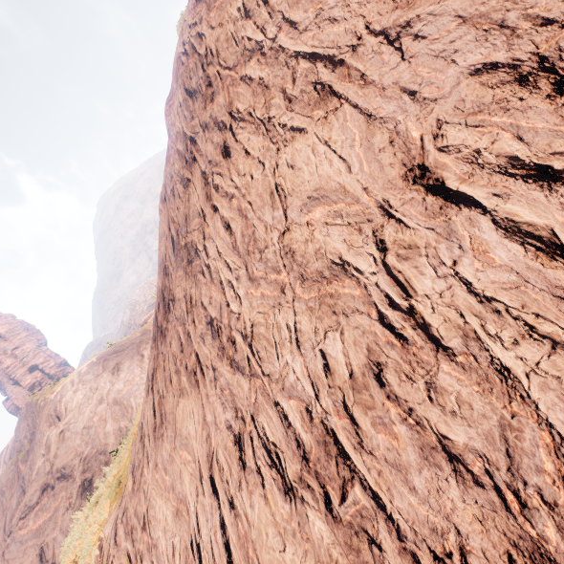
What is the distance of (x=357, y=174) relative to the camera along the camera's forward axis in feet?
9.10

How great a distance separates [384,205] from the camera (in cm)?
256

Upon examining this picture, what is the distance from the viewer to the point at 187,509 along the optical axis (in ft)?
14.9

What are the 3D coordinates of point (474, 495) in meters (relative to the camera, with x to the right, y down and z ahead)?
(1.15, 1.27, 1.88)

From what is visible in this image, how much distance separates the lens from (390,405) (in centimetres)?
234

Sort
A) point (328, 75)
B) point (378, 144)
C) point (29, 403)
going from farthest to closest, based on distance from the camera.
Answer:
1. point (29, 403)
2. point (328, 75)
3. point (378, 144)

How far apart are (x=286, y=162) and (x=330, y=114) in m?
0.70

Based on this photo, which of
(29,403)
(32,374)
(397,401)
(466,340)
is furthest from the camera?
(32,374)

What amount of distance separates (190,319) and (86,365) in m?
27.6

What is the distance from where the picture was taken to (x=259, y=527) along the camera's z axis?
3.22 meters

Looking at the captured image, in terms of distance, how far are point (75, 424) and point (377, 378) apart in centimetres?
2712

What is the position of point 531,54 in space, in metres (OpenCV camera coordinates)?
(1.58, -1.45, 1.94)

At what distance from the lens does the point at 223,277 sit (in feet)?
14.9

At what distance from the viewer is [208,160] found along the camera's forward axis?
5112 mm

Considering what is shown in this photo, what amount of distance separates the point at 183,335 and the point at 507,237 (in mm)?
5135

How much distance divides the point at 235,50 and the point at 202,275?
3396mm

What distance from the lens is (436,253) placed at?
88.0 inches

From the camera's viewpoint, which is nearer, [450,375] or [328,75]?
[450,375]

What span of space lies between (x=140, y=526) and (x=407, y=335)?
628 cm

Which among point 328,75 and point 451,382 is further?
point 328,75

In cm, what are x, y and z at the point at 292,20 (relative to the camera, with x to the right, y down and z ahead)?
(12, -298, 341)

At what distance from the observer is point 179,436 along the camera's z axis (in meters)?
5.17

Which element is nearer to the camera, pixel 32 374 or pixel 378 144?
pixel 378 144
